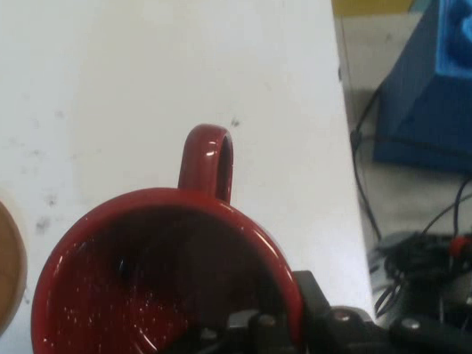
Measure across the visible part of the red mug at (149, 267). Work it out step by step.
Actual size ~ 8.0 cm
Opposite edges: (33, 304), (264, 231)
Size in pixels = sqrt((264 - 33)**2 + (304 - 231)**2) = 242 px
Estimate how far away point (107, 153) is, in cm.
42.0
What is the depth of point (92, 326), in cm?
20.5
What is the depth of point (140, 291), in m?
0.231
